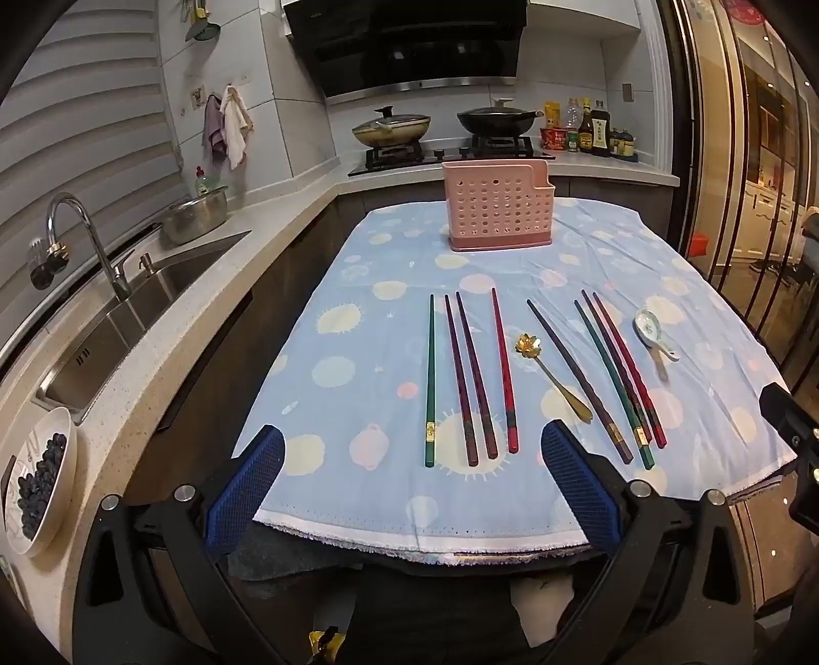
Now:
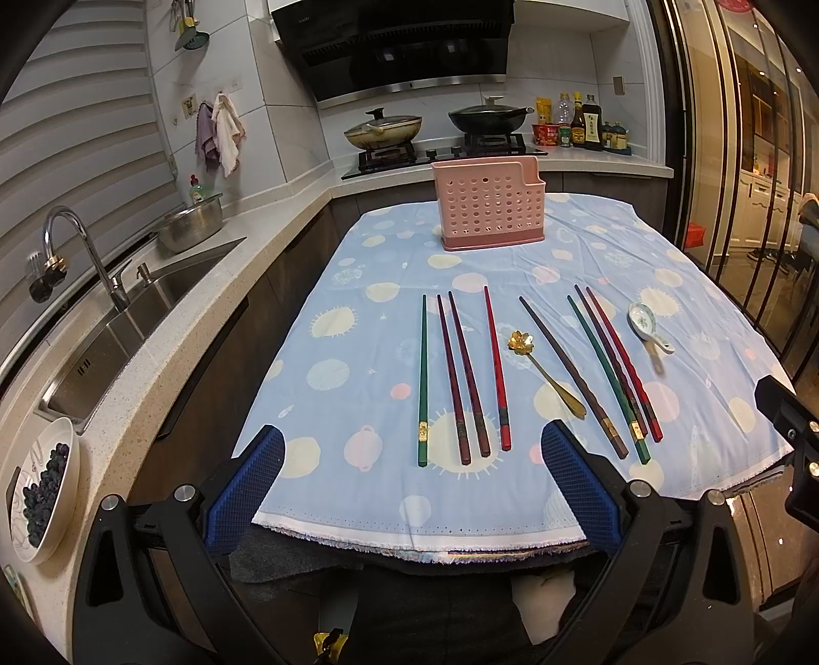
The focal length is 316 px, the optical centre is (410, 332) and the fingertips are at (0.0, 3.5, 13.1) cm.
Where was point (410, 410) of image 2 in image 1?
[417, 410]
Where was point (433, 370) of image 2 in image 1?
[441, 370]
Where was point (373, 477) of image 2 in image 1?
[379, 476]
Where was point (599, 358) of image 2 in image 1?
[605, 363]
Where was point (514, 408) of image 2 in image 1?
[521, 410]
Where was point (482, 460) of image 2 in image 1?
[490, 462]
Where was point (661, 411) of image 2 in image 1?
[665, 417]
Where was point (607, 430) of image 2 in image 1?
[613, 435]
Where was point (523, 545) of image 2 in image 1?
[528, 548]
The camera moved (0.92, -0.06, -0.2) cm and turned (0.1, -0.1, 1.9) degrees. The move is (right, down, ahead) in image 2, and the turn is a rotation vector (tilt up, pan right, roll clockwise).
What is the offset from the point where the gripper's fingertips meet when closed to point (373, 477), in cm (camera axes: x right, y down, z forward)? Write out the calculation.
Match in image 1: (379, 476)
Lens distortion: too large to triangulate
Depth by eye ≈ 23.0 cm
Right of the camera ≈ -2.9 cm
Down from the camera ≈ 11.5 cm
Offset = (right, down, depth) - fingertips = (-2.9, 11.5, 23.0) - (0.0, 3.5, 13.1) = (-2.9, 8.0, 9.9) cm
If I closed now, would that point be between the fingertips? no
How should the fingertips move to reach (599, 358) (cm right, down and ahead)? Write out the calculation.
Match in image 1: (605, 363)
Lens distortion: too large to triangulate
Depth by eye ≈ 28.0 cm
Right of the camera ≈ 19.3 cm
Down from the camera ≈ 2.7 cm
Offset = (right, down, depth) - fingertips = (19.3, 2.7, 28.0) - (0.0, 3.5, 13.1) = (19.3, -0.8, 14.9) cm
If I closed now, would that point be between the fingertips? no
